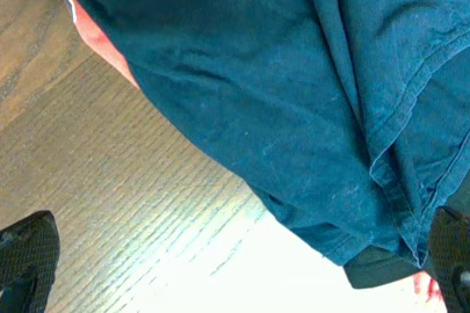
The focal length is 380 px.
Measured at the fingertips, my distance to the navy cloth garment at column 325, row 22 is 6.0 in.
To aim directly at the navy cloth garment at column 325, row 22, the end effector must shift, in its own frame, up.
